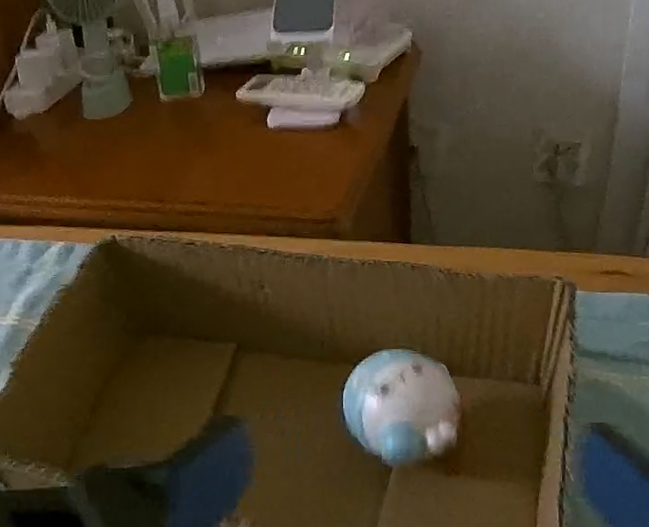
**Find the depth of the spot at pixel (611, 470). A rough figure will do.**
11 cm

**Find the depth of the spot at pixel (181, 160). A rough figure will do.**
65 cm

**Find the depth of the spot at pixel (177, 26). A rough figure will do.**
71 cm

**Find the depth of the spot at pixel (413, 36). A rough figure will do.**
85 cm

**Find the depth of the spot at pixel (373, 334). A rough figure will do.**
32 cm

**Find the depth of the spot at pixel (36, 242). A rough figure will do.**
46 cm

